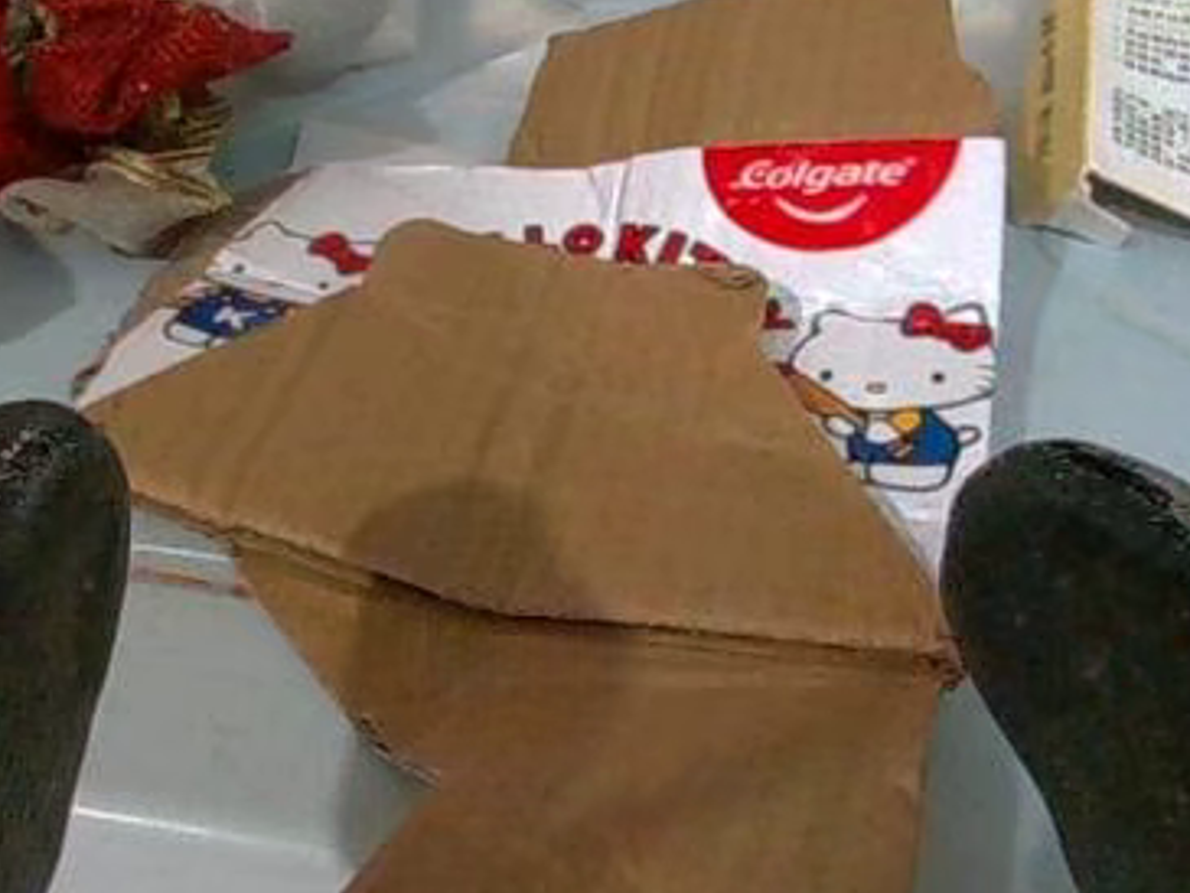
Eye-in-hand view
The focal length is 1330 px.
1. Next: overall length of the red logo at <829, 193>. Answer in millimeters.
Along its longest axis, the red logo at <829, 193> measures 30 millimeters.
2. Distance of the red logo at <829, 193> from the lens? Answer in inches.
The red logo at <829, 193> appears at a camera distance of 7.2 inches.
